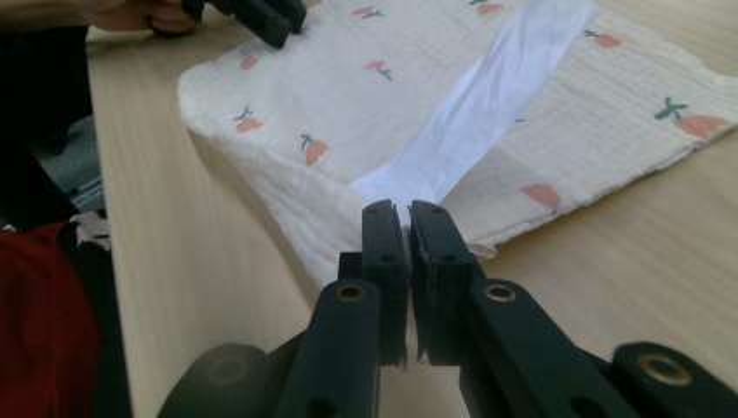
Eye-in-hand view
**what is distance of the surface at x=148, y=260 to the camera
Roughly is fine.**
around 8 in

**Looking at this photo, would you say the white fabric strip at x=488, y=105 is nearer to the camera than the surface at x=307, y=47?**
yep

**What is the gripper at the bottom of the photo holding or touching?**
a corner of the patterned cloth

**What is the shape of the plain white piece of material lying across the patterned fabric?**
a long, narrow strip

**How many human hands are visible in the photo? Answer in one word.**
One

